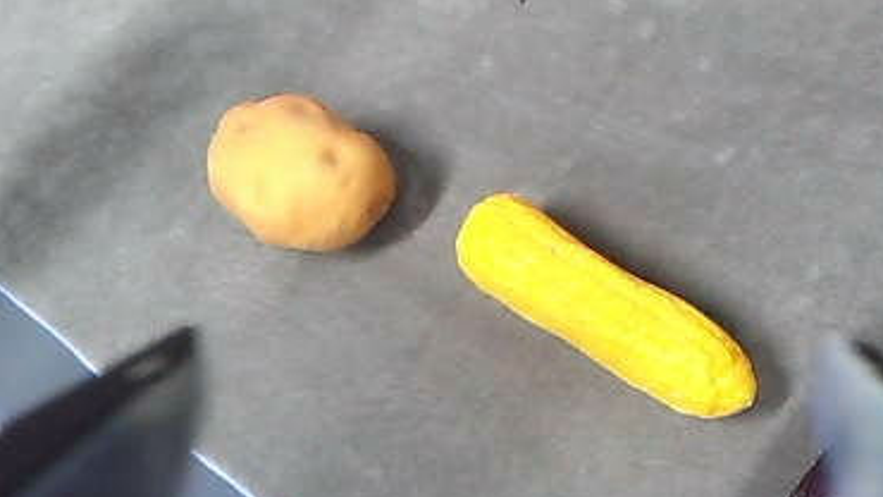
- Could you tell me the width of the bumpy yellow corn cob at 519,254? I need it in inches. Digits only.
= 1.3
- Find the distance between the potato at 306,178 and the bumpy yellow corn cob at 519,254. I need it in inches. Digits only.
= 4.0
- How far is the bumpy yellow corn cob at 519,254 from me, looking through this camera? I need it in inches. Digits only.
= 15.9
- What's the camera depth reading for the potato at 306,178? I need it in inches. Digits only.
= 17.5
- how long the bumpy yellow corn cob at 519,254 is? I need it in inches. Digits only.
= 5.0
